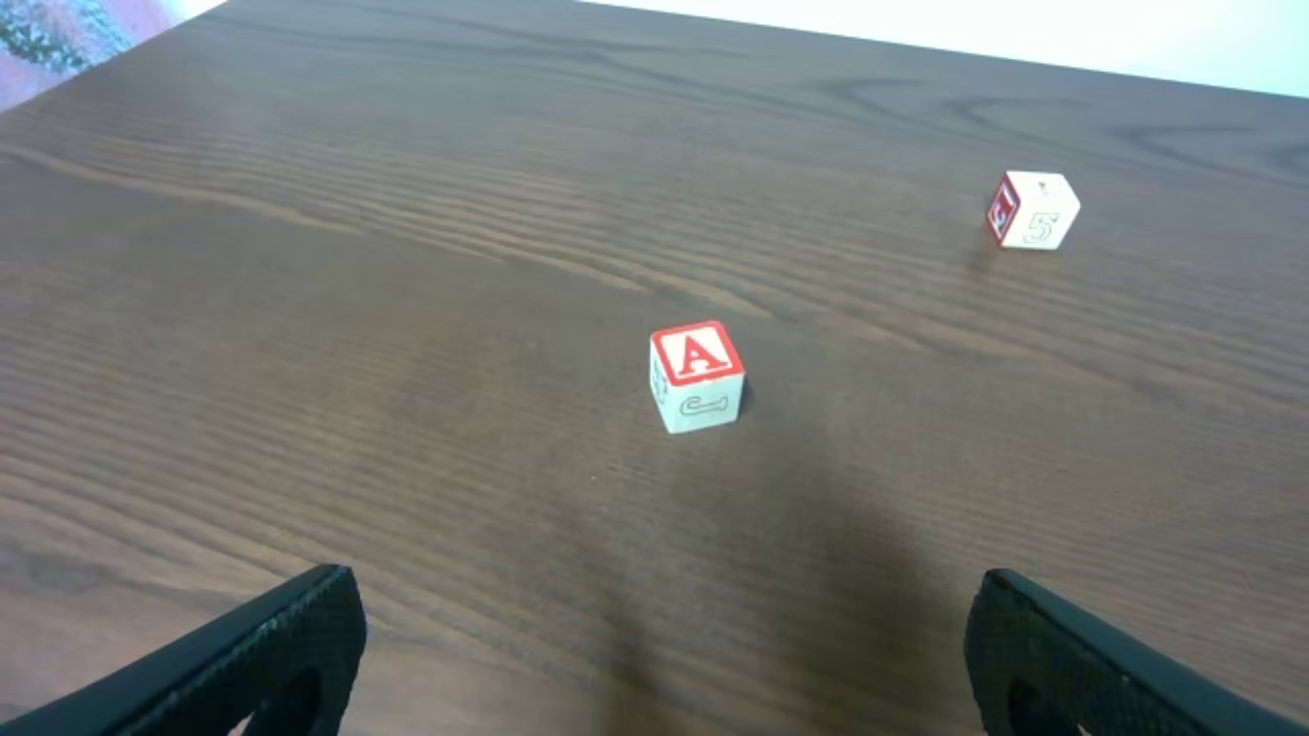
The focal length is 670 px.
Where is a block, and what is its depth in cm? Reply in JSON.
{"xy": [698, 371], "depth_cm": 25.2}
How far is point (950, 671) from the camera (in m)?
0.209
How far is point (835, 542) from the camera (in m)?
0.238
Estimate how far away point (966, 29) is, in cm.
52.0
